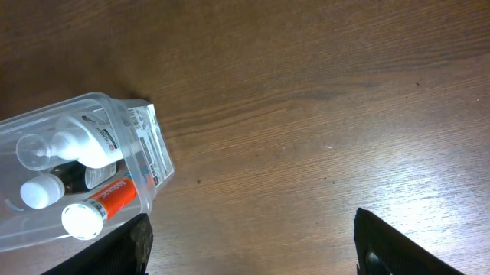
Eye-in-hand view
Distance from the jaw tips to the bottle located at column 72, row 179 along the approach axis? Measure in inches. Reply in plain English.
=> The along-axis distance from the fingertips to the bottle located at column 72, row 179 works out to 5.8 in.
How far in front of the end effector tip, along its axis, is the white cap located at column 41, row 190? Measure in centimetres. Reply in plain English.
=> The axial distance from the jaws to the white cap located at column 41, row 190 is 11.5 cm.
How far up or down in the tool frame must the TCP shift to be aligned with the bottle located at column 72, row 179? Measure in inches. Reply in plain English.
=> For the arm to point straight at the bottle located at column 72, row 179, its up/down shift in the gripper frame is 3.1 in down.
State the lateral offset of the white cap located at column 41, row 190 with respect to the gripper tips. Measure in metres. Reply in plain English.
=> Lining my fingers up with the white cap located at column 41, row 190 takes a sideways move of 0.189 m to the left.
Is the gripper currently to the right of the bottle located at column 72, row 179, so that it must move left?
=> Yep.
